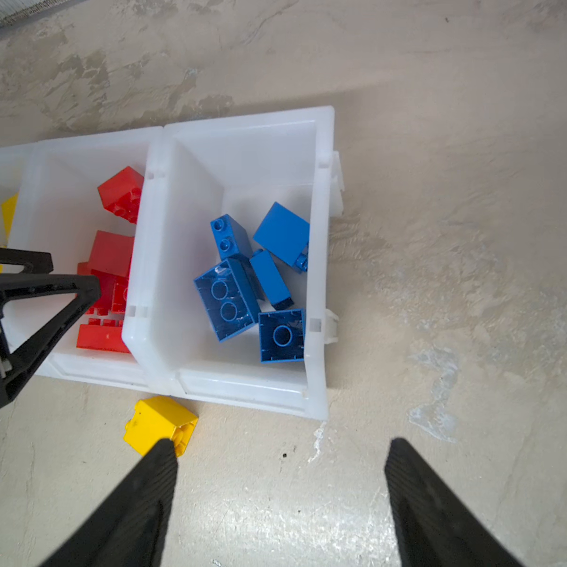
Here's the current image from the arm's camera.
To grasp the blue studded plastic brick located at [225, 288], the gripper must open about 37 mm.
Going straight from the smaller slope-topped blue brick located at [282, 325] to the yellow lego located at [162, 420] covers 118 mm.
